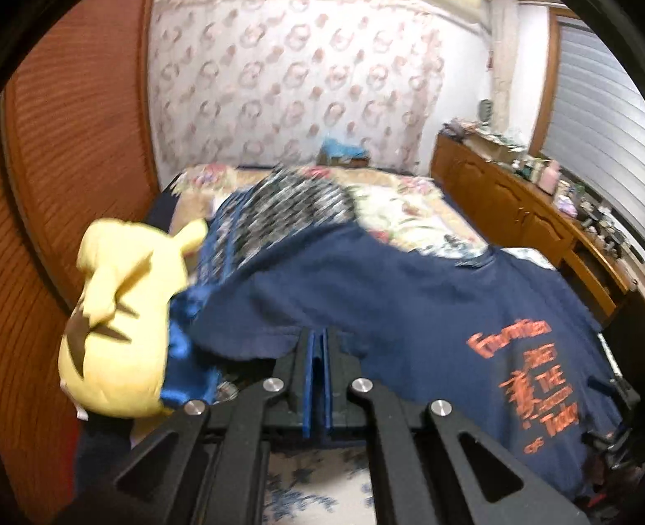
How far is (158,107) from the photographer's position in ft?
4.50

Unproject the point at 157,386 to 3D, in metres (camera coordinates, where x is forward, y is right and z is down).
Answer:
(0.295, -0.253, 0.188)

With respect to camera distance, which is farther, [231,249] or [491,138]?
[491,138]

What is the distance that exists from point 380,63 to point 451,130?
825 millimetres

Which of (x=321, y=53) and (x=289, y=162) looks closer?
(x=321, y=53)

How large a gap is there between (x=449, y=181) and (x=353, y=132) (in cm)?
91.0

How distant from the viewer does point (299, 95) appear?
159.7 centimetres

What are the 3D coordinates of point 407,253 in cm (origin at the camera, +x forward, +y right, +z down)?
(35.0, 12.2, -1.3)

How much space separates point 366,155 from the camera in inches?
72.91

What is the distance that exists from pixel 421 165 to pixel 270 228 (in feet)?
7.50

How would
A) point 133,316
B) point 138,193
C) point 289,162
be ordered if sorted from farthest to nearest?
1. point 289,162
2. point 138,193
3. point 133,316

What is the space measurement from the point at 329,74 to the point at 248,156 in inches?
35.94

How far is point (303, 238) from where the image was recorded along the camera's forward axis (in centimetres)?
23.2

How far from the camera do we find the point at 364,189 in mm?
1230

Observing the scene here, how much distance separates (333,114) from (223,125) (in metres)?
0.85

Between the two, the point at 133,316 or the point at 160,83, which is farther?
the point at 160,83

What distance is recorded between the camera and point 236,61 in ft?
4.33

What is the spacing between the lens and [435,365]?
22.5 cm

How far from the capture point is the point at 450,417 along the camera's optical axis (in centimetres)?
5.4

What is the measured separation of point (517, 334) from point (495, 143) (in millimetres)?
1695

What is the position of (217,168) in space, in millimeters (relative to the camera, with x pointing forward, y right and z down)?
(1164, -535, -487)

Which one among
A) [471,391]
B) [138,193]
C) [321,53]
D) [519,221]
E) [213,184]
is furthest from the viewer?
[321,53]

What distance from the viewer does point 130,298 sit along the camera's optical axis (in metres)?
0.34
